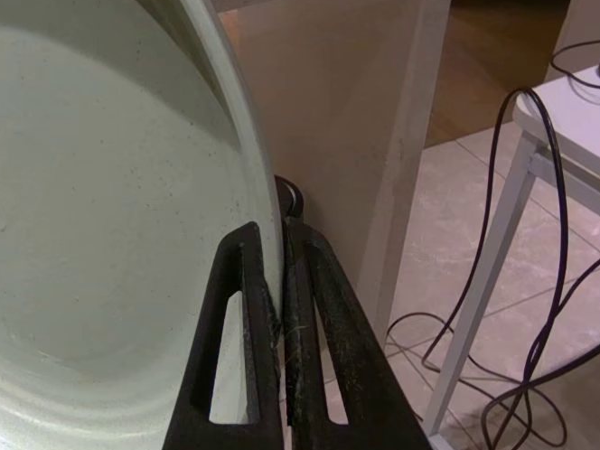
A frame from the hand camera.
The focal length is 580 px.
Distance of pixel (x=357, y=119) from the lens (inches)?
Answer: 37.0 inches
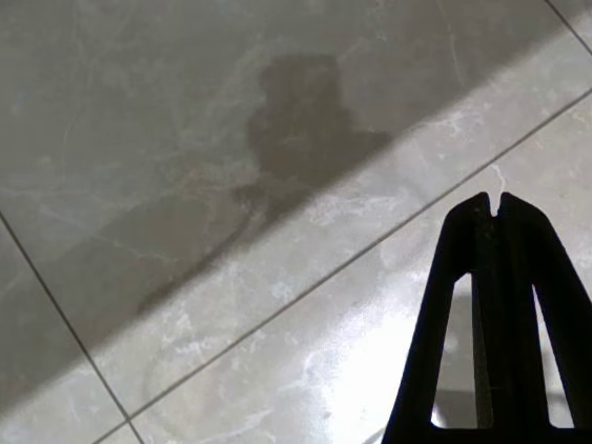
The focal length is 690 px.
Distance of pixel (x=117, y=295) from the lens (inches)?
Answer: 28.5 inches
